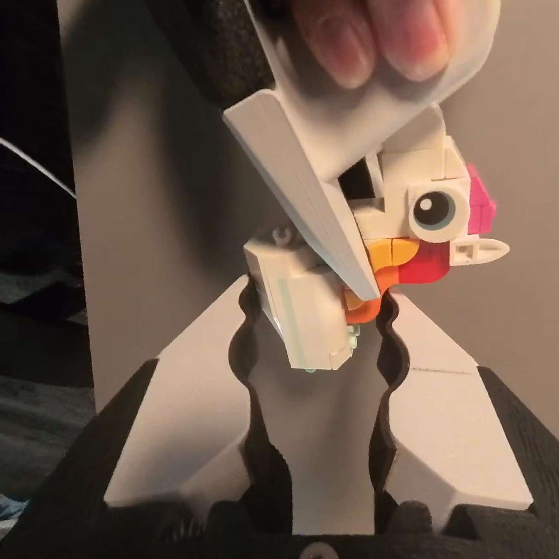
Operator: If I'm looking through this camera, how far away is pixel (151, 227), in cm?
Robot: Around 21.3 centimetres.
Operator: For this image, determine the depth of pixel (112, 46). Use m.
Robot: Around 0.189 metres.
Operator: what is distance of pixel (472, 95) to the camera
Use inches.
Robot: Around 6.1 inches.
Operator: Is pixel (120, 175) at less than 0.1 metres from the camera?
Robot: No.
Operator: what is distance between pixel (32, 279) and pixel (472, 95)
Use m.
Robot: Around 1.401 metres.
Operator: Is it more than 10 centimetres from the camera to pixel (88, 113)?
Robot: Yes.
